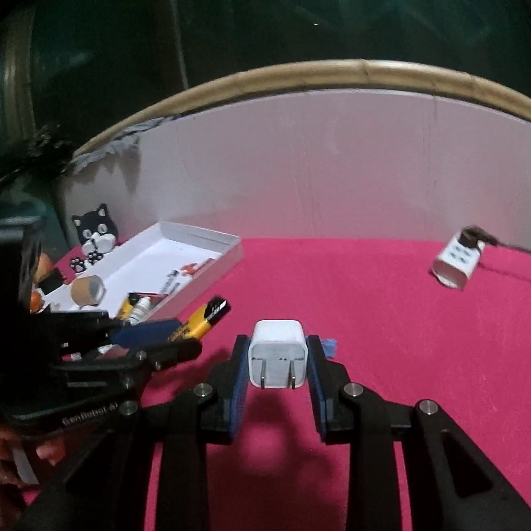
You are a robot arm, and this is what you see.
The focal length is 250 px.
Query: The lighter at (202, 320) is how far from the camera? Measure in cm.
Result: Around 18 centimetres
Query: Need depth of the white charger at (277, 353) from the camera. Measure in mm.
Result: Around 104 millimetres
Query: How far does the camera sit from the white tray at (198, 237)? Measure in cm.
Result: Around 45 centimetres
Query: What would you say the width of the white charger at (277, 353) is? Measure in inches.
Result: Around 1 inch
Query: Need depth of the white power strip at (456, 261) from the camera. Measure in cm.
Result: Around 28 centimetres
